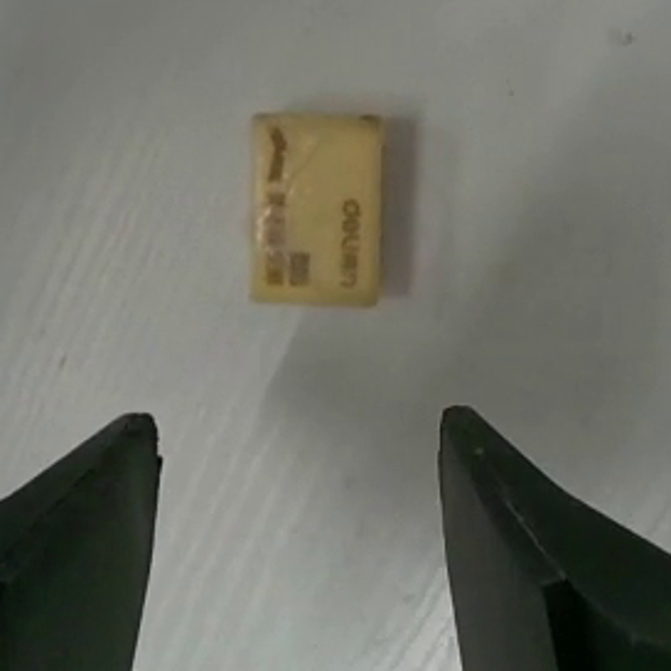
Need the small beige eraser's length. Answer: Best guess, 3.2 cm.
How broad is the small beige eraser? Answer: About 2.2 cm across.
How far does the camera sit from the small beige eraser? Answer: About 16.5 cm.
